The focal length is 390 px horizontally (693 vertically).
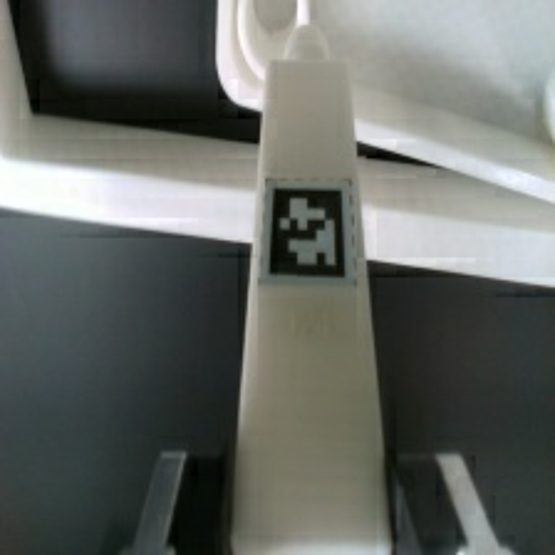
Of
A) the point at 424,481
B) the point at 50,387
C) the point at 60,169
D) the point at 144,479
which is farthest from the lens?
the point at 144,479

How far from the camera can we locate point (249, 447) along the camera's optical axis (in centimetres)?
7.9

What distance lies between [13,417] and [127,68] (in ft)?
0.747

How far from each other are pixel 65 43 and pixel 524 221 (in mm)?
258

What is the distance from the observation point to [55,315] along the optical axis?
11.45 inches

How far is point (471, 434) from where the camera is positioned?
0.317m

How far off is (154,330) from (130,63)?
11.6 cm

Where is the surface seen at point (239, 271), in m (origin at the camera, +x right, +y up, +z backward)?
(-0.029, 0.001, -0.269)

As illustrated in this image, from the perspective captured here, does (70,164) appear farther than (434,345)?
No

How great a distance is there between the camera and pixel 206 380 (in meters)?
0.309

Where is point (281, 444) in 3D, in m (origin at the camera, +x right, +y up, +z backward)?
(0.000, -0.020, -0.079)

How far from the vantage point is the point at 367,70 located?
0.215m

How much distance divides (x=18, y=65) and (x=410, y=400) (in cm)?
29.0

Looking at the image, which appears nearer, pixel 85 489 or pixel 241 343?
pixel 241 343

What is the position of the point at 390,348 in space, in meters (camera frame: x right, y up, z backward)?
(0.080, -0.031, -0.288)

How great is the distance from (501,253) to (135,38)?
21.5cm

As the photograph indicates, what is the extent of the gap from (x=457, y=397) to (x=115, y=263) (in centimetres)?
25.9

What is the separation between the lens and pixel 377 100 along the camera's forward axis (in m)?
0.214

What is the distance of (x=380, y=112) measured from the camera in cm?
20.7

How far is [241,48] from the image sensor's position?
7.35 inches

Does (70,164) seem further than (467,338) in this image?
No

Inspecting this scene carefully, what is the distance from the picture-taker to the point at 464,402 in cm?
30.5

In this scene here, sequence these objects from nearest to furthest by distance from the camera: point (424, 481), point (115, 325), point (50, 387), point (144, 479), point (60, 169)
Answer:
point (424, 481) → point (60, 169) → point (115, 325) → point (50, 387) → point (144, 479)
